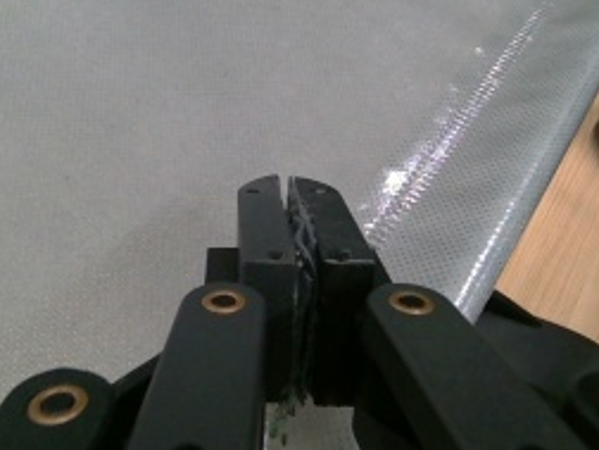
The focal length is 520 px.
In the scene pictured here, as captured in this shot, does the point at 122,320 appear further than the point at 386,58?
No

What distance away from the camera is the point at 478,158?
13.7cm

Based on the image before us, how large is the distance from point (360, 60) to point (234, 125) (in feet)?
0.152

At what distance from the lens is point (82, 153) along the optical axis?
0.390ft

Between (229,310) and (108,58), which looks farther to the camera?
(108,58)

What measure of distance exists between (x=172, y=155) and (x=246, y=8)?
2.35 inches

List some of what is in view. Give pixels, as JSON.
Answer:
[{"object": "grey mesh top shelf", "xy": [24, 84]}]

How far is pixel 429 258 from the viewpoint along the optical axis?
0.108 m

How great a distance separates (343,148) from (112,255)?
65 millimetres

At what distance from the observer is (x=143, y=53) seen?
137 millimetres

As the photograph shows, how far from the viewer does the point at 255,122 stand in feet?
0.443

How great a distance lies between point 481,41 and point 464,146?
47 millimetres

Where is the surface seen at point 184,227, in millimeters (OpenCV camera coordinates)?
(-27, 1, 117)

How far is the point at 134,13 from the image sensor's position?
14.4 centimetres

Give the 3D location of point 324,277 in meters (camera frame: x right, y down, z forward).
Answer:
(0.003, 0.008, 0.079)

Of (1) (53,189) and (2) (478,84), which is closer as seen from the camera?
(1) (53,189)

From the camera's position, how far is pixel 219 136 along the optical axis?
0.130m

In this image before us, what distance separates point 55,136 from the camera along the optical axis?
11.9 cm
